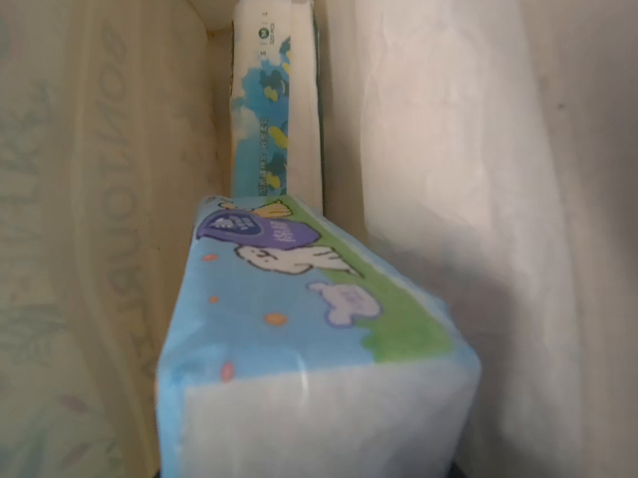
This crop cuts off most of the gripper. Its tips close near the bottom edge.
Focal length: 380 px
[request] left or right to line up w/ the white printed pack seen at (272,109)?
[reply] left
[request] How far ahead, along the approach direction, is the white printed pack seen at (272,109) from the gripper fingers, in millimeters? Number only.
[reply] 154
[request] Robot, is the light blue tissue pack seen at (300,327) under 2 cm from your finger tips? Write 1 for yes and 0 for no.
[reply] 0
